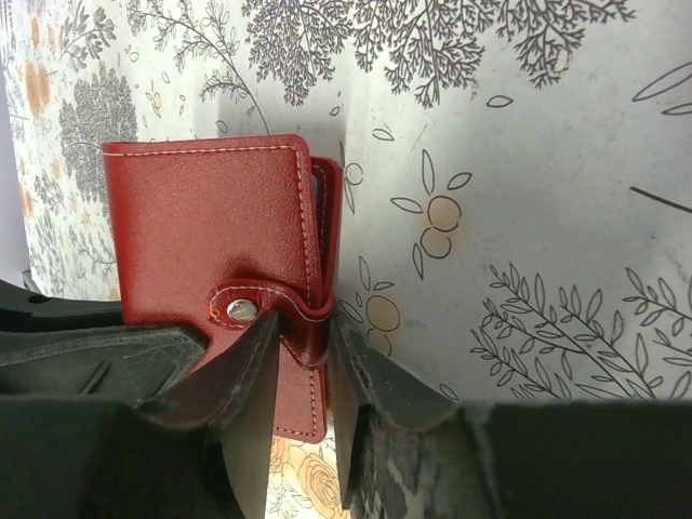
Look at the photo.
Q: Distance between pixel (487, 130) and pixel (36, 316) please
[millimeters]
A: 176 mm.
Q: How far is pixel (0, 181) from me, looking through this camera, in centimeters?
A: 50.9 cm.
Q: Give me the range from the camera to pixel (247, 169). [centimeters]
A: 13.3 cm.
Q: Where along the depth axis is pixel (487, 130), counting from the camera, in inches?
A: 4.2 in.
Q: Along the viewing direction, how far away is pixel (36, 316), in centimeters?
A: 17.5 cm.
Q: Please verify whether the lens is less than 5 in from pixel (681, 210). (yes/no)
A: Yes.
